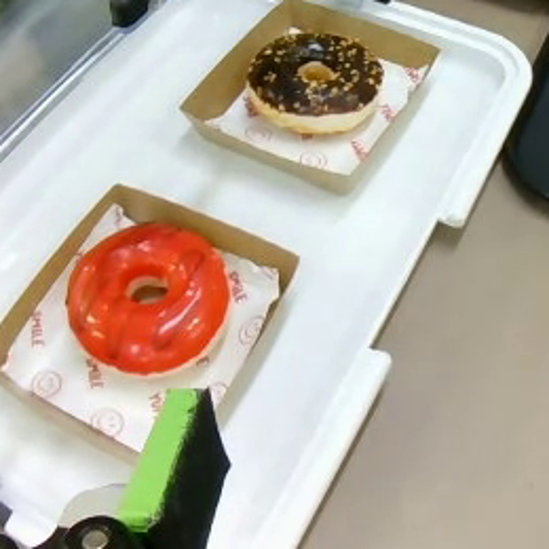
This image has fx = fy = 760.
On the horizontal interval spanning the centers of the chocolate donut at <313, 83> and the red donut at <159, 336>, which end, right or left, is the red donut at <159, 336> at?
left

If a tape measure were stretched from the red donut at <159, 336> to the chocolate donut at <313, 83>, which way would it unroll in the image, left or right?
right

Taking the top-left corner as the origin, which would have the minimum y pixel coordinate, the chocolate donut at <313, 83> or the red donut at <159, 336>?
the chocolate donut

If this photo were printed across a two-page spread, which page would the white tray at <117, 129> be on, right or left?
left

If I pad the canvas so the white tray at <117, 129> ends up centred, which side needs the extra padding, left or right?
left

